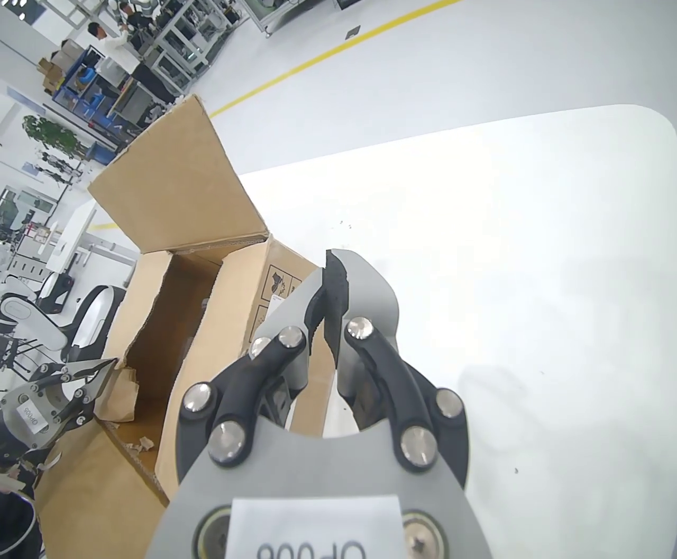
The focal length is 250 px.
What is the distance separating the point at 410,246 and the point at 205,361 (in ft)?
0.856

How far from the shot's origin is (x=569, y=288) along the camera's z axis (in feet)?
0.717

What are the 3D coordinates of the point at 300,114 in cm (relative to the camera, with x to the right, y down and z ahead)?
(-20.1, -113.2, 179.6)

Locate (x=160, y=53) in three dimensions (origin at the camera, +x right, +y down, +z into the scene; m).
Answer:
(-2.687, -3.509, 3.797)

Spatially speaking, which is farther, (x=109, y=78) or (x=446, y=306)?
(x=109, y=78)

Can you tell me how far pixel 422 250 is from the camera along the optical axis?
1.026 feet

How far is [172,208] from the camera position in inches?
10.91

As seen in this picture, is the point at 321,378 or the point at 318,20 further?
the point at 318,20

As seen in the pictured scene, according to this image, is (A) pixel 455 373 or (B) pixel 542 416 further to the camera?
(A) pixel 455 373

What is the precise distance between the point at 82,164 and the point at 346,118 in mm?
7143

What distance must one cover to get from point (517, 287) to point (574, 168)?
14.4 cm

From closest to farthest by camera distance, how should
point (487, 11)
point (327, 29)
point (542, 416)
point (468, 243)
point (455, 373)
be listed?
1. point (542, 416)
2. point (455, 373)
3. point (468, 243)
4. point (487, 11)
5. point (327, 29)

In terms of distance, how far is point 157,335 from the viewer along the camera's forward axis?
16.62 inches

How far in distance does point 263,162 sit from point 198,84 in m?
3.261

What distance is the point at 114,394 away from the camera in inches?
12.15

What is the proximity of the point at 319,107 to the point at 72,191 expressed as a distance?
22.257 feet

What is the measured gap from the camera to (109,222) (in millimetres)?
3639

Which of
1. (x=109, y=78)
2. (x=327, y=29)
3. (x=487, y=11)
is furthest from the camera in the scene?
(x=109, y=78)

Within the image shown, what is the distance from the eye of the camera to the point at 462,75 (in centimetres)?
113.0

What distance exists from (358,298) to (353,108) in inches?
67.41

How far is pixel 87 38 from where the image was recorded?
405.6 cm

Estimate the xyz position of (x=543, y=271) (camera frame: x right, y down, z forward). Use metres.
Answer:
(0.210, 0.000, 0.235)

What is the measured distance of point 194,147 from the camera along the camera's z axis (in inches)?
8.04
